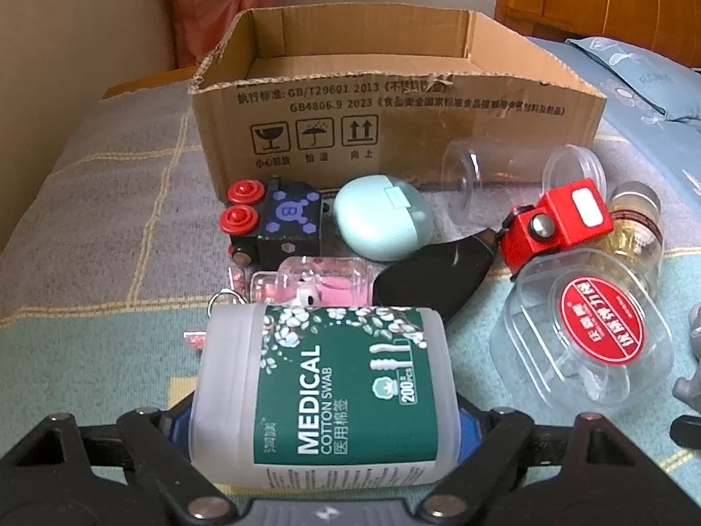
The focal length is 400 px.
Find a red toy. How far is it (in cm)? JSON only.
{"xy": [569, 215], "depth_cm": 15.2}
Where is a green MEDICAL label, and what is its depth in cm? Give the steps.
Pixel: (345, 388)
Edge pixels: (257, 385), (432, 387)
Span in pixels = sqrt((432 - 257)**2 + (387 - 385)**2) = 175 px
Actual span ~ 5.3 cm
Depth = focal length * actual span / span in pixels = 400 * 5.3 / 175 = 12.1 cm
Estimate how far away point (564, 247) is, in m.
0.153
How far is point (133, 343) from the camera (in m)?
0.179
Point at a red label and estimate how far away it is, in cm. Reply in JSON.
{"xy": [599, 315], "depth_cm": 13.4}
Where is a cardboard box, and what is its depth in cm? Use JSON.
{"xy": [324, 96], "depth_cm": 18.5}
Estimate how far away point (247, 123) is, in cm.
19.3
